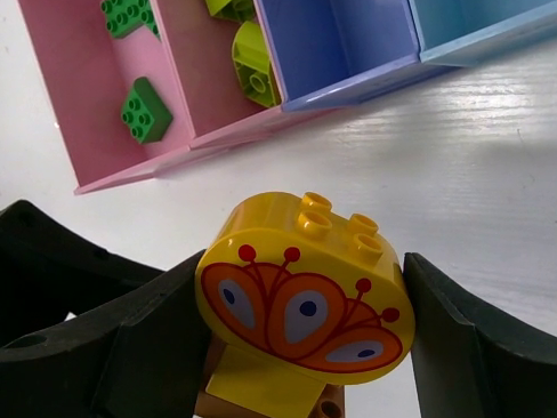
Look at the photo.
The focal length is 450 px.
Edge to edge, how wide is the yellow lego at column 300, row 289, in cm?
About 5.6 cm.
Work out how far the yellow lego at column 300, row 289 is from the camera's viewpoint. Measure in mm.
About 117 mm.
